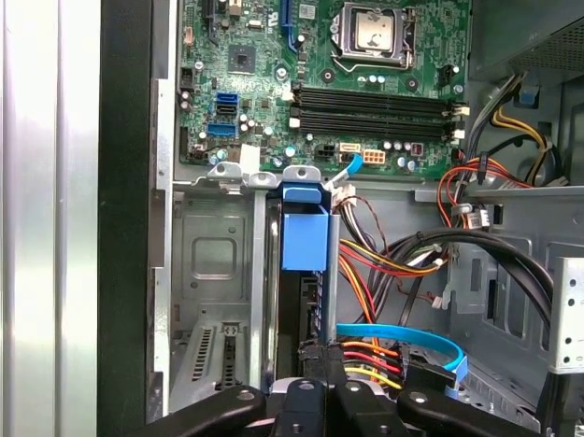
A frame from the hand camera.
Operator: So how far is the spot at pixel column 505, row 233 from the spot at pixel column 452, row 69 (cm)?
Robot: approx 14.8 centimeters
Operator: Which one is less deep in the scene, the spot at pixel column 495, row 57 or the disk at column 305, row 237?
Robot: That would be the disk at column 305, row 237.
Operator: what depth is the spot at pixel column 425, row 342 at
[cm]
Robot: I'd say 20.1 centimeters.
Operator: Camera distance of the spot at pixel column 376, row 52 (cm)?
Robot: About 31.3 centimeters from the camera.
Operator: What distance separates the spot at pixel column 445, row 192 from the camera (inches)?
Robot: Estimated at 12.7 inches.
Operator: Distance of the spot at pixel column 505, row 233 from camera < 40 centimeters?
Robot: yep
